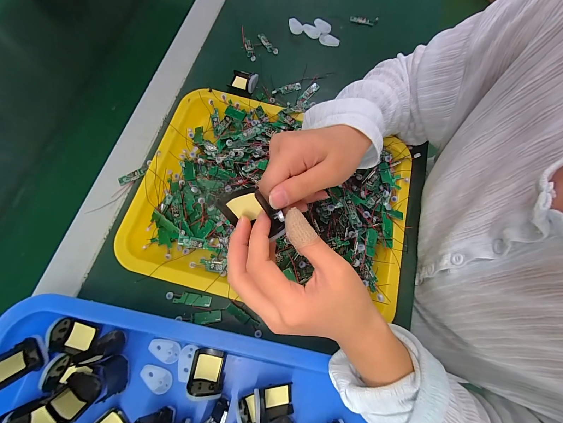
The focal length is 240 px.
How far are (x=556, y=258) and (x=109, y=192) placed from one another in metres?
0.44

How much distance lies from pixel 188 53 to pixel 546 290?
0.53m

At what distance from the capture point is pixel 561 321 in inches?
6.28

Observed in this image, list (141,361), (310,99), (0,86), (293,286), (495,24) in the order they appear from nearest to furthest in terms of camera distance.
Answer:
1. (293,286)
2. (495,24)
3. (141,361)
4. (310,99)
5. (0,86)

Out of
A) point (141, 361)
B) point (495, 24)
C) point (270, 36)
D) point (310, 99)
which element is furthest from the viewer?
point (270, 36)

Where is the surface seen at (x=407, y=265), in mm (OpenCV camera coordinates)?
(167, 72, 316)

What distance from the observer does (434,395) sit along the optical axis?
0.17 m

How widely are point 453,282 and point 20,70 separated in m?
1.74

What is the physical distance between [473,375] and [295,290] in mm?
231

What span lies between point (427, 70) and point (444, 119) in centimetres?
5.6

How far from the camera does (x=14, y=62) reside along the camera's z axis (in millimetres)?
1043

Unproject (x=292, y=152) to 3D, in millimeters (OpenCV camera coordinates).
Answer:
(8, -42, 171)

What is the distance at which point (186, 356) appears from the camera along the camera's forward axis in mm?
263

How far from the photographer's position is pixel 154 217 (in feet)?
0.98

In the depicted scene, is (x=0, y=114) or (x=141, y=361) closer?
(x=141, y=361)

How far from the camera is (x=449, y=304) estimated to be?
24.5 cm

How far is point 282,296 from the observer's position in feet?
0.48

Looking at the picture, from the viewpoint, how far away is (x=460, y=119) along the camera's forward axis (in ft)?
0.85

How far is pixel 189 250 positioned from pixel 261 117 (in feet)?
0.67

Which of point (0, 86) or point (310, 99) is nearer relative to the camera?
point (310, 99)

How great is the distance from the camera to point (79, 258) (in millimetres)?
291

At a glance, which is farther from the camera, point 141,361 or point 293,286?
point 141,361

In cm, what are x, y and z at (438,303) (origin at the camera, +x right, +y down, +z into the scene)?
(17.2, 10.1, 26.0)
